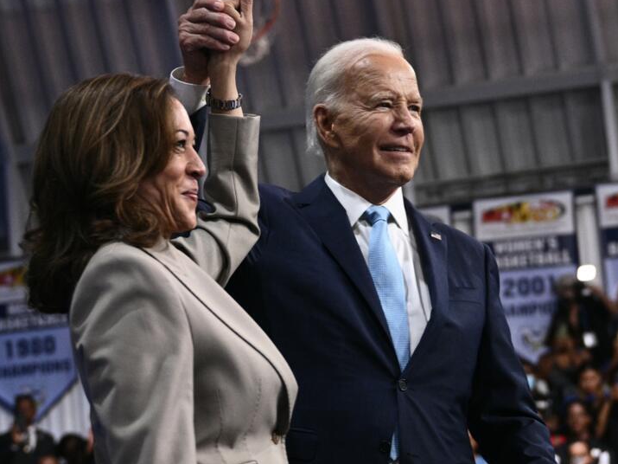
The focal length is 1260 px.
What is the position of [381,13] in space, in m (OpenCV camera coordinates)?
(0.76, -2.29, 13.21)

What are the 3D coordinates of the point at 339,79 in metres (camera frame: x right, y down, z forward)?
(0.07, -0.36, 2.98)

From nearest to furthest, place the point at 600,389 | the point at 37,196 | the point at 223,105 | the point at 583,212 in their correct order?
the point at 37,196 → the point at 223,105 → the point at 600,389 → the point at 583,212

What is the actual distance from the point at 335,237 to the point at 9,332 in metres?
10.9

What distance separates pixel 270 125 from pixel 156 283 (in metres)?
11.9

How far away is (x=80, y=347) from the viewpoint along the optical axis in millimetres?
1897

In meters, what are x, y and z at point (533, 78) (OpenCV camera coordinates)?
(2.35, -1.60, 13.14)

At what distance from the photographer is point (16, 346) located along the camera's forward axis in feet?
43.3

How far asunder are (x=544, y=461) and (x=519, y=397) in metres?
0.15

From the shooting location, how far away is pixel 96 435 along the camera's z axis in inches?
75.5

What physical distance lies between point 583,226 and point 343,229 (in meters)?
9.60

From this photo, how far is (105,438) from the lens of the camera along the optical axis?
6.17ft

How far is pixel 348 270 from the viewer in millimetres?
2788

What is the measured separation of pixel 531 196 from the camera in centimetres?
1230

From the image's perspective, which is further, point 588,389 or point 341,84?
point 588,389

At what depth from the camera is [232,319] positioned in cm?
209

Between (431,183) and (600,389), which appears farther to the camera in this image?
(431,183)

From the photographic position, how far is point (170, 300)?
1927mm

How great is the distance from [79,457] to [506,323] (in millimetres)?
7691

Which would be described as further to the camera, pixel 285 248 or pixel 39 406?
pixel 39 406

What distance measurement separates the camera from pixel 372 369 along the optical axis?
8.84ft

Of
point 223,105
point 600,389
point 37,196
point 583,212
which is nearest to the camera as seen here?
point 37,196

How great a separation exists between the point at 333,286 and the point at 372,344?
156 mm
